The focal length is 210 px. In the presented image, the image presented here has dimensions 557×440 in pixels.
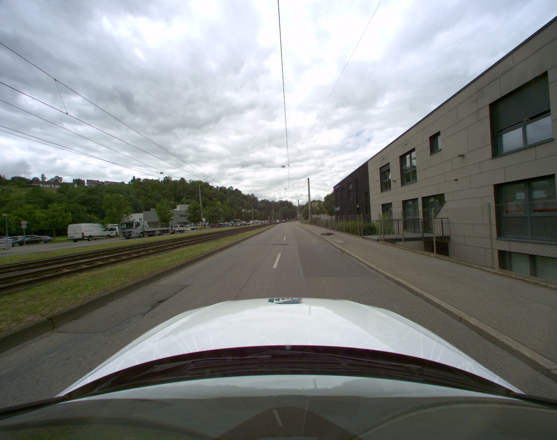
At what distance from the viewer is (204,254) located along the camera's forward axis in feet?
28.5

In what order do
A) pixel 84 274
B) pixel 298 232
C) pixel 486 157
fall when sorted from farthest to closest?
pixel 298 232
pixel 486 157
pixel 84 274

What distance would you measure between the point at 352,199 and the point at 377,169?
8647mm

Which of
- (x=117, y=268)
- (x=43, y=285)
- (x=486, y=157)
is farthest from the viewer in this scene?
(x=486, y=157)

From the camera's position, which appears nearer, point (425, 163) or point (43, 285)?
point (43, 285)

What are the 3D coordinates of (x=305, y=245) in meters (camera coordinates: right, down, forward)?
(1.35, 1.59, 12.44)

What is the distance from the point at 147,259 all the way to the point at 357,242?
1063 cm

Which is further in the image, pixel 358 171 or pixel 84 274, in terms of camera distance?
pixel 358 171

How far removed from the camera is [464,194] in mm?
10386

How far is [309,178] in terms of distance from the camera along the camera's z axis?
2217 inches

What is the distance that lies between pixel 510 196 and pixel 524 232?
1567 mm

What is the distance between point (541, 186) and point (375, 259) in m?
6.66

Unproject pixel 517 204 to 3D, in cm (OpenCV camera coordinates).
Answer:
(938, -58, 833)

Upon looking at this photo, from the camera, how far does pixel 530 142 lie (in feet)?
25.0

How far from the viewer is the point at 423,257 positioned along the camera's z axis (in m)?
6.93

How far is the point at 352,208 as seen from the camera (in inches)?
1137

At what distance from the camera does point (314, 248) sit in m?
11.1

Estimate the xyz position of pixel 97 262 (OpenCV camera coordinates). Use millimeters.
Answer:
(-8061, 1884, 9058)

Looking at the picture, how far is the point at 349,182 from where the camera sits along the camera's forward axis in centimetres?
2982

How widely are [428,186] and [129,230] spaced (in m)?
34.1

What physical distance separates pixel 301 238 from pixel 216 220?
56647 millimetres

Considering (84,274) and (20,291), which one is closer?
(20,291)

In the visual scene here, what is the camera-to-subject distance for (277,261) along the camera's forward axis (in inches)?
303
